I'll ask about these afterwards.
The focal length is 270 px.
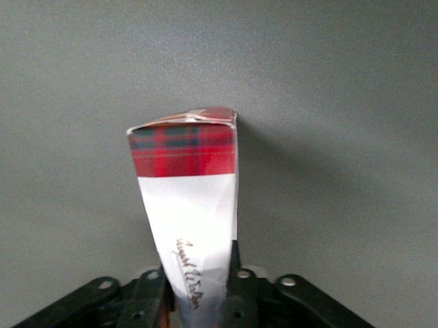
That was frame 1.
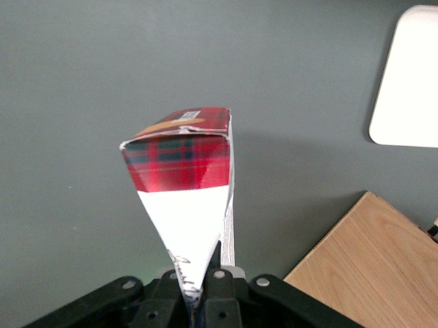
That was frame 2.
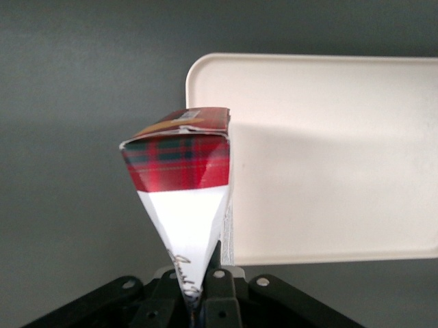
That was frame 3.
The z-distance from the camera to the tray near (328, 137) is 32.2 cm.
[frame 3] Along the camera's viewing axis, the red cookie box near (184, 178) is 9.4 cm out.
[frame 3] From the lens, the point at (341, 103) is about 31.4 cm away.
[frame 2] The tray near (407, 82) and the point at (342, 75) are 13.5 cm apart.
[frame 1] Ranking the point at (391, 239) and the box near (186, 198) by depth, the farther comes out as the point at (391, 239).
